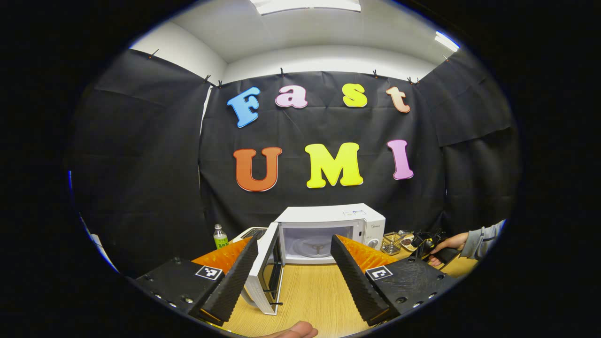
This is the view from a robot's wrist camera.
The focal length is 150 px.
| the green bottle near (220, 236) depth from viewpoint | 50 centimetres |
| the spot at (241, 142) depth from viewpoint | 91 centimetres |
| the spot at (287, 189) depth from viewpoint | 87 centimetres |
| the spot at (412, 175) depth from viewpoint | 78 centimetres |
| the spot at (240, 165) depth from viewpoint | 88 centimetres |
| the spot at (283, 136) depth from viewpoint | 92 centimetres |
